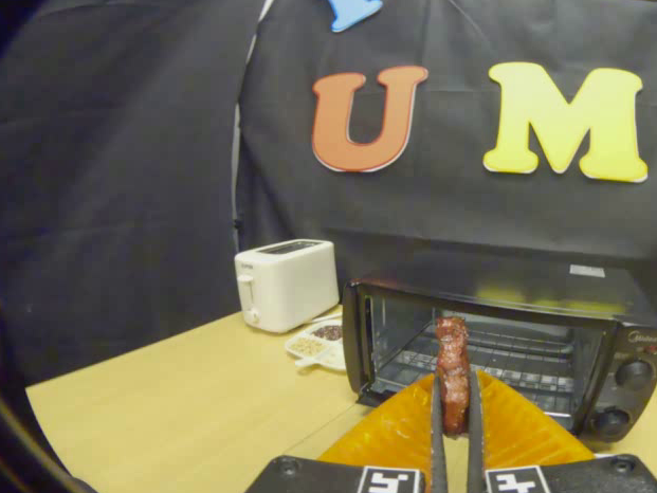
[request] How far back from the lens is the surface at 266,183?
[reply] The depth is 933 mm.
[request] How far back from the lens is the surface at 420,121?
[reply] The depth is 679 mm.
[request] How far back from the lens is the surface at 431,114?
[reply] The depth is 663 mm.
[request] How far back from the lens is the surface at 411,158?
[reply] The depth is 702 mm.
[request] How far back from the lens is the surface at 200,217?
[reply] The depth is 878 mm.
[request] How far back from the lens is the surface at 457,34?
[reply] The depth is 601 mm.
